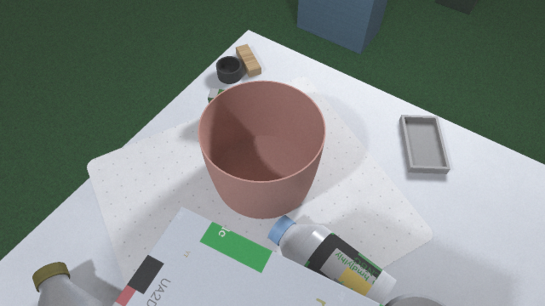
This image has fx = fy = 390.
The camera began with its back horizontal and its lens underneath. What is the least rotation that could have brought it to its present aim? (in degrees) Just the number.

34

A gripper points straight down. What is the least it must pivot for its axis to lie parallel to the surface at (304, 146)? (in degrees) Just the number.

7

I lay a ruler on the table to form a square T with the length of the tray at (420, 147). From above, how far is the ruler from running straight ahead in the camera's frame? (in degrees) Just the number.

87

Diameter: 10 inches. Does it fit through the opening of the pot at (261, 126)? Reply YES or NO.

NO

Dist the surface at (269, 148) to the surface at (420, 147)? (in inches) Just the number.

8

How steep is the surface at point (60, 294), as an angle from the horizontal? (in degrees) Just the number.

34

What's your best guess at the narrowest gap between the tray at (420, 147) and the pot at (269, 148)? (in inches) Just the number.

5

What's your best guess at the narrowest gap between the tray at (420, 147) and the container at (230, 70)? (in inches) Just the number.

9

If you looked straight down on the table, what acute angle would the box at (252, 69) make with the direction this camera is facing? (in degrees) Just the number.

23

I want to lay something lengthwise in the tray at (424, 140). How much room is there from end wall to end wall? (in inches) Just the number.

3

